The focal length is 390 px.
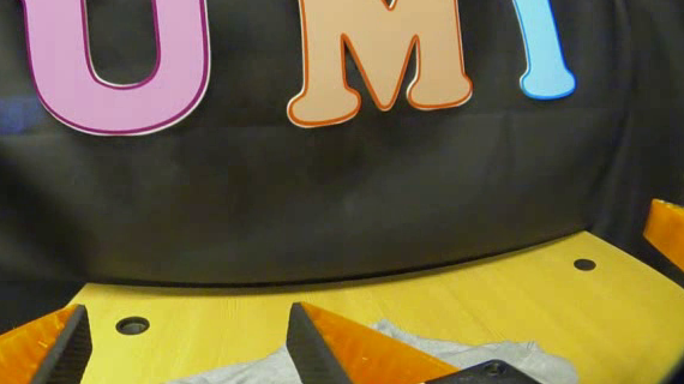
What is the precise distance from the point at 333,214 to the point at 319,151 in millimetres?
112

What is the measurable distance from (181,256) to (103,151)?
0.686ft

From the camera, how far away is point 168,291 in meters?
0.576

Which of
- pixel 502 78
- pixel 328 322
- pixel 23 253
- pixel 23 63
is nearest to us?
pixel 328 322

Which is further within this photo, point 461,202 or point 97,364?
point 461,202

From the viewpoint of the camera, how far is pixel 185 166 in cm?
45.9

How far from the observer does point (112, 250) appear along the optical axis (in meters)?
0.480

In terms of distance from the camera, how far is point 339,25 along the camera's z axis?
0.449 metres

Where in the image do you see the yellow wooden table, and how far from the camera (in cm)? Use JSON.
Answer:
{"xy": [478, 306], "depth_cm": 57.7}

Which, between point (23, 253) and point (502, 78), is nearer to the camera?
point (23, 253)

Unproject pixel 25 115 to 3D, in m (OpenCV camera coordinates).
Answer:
(-0.395, -0.104, 0.356)

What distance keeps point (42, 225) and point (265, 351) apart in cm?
37.9

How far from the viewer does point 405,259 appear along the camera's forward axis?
63.2cm

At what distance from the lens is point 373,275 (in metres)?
0.658

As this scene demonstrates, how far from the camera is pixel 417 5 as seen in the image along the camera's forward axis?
47.7 centimetres

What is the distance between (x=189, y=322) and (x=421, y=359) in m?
0.495

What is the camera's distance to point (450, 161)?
579 mm

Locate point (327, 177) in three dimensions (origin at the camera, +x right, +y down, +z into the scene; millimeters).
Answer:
(-21, -23, 538)
